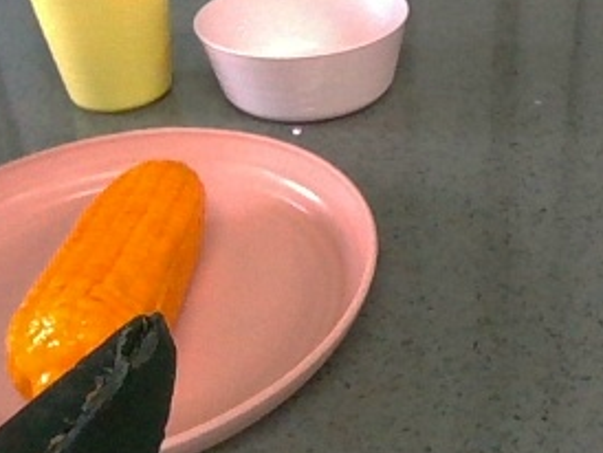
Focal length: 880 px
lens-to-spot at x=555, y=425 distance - 12 inches
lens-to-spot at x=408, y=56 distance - 22 inches
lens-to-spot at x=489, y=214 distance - 16 inches
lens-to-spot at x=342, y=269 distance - 14 inches
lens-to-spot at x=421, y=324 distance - 14 inches
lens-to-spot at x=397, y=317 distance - 14 inches
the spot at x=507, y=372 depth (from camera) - 13 inches
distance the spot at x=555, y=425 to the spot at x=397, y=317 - 3 inches
